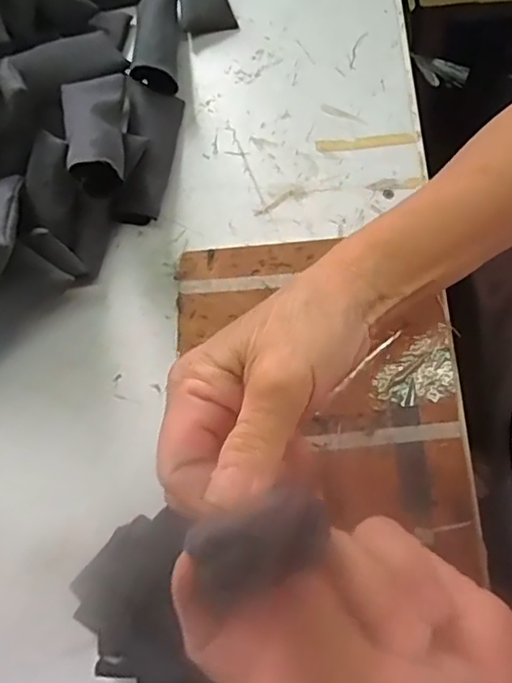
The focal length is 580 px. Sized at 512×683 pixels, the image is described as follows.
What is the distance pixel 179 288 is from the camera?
418 mm

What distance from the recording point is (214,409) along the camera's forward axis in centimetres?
24.3

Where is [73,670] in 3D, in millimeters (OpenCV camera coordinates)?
(-93, 176, 404)

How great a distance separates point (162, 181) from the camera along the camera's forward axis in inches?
17.05

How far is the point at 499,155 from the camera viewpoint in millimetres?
264

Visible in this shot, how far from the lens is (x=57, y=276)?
1.309 ft

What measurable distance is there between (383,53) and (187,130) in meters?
0.17

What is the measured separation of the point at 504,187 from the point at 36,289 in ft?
0.98

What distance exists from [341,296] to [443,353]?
0.15m

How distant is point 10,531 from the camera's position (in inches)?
16.99

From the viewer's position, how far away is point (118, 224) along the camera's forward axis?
44.6cm

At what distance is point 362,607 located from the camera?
0.646 ft

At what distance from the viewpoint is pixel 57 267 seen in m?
0.41

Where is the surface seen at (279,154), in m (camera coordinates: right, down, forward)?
(0.022, -0.149, 0.434)

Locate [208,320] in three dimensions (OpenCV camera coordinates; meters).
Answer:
(-0.025, -0.021, 0.409)
